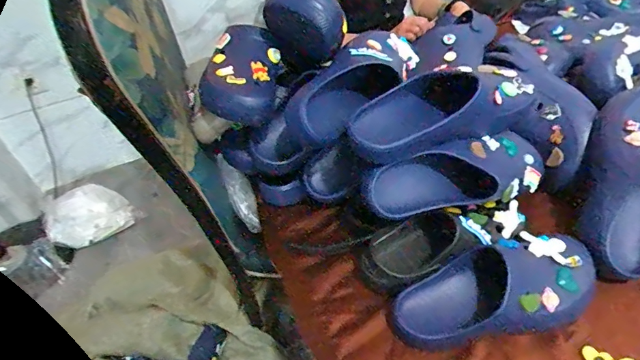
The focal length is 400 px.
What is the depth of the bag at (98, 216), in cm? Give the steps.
Endpoints: (47, 237), (125, 197)
True size ≈ 33.3 cm
Size in pixels = √((125 - 47)² + (237 - 197)²) = 88 px
Depth = focal length · true size / size in pixels = 400 · 33.3 / 88 = 151.4 cm
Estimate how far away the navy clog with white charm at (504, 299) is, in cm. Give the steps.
Endpoints: (390, 311), (596, 273)
True size ≈ 26.9 cm
Size in pixels = √((596 - 390)² + (311 - 273)²) = 209 px
Depth = focal length · true size / size in pixels = 400 · 26.9 / 209 = 51.5 cm
